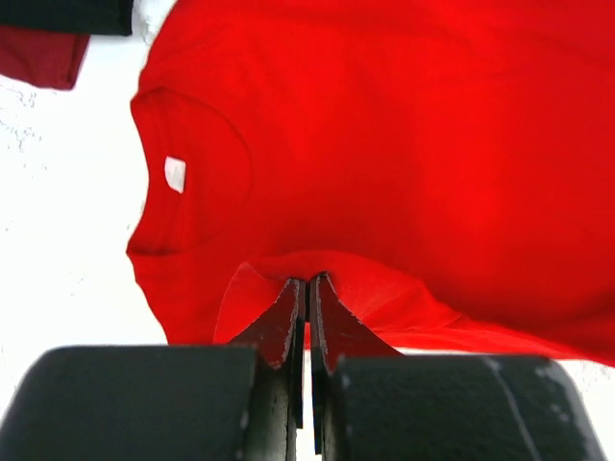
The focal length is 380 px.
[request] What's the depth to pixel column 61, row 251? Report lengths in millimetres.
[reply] 331
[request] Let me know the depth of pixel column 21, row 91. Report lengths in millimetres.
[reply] 332
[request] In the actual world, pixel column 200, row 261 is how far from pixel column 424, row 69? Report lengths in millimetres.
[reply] 276
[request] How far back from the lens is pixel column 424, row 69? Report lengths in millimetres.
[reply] 357
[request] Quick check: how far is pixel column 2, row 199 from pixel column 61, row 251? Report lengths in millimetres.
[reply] 68
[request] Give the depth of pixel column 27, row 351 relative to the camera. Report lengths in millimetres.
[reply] 326
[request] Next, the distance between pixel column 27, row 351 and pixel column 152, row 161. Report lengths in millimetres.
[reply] 199
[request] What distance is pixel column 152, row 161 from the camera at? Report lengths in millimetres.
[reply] 335
